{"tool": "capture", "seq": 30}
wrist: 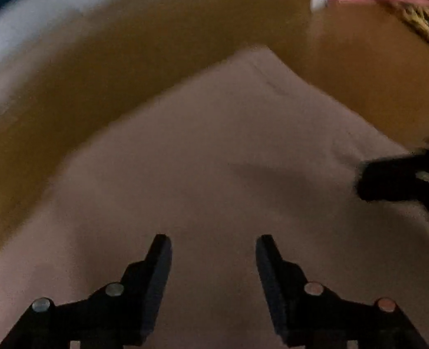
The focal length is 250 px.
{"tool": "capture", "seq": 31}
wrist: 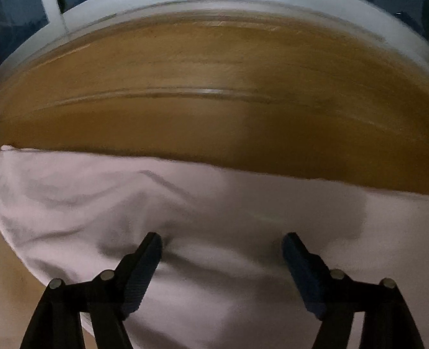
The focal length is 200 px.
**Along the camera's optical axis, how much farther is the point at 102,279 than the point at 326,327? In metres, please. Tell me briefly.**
Around 0.025 m deeper.

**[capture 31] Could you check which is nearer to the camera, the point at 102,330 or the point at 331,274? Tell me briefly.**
The point at 102,330, by the look of it.

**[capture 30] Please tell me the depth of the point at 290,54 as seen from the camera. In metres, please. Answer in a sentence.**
I'd say 0.217 m.

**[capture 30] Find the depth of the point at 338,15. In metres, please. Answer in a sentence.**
It's about 0.254 m away.

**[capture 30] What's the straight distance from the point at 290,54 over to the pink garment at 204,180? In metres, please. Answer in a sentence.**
It comes to 0.153 m.

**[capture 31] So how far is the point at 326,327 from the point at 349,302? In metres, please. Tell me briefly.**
0.017 m

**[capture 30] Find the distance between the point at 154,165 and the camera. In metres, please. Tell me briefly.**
Close to 0.172 m.

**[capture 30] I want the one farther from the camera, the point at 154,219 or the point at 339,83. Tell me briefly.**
Probably the point at 339,83.

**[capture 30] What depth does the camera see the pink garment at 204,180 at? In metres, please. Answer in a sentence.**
I'd say 0.163 m.

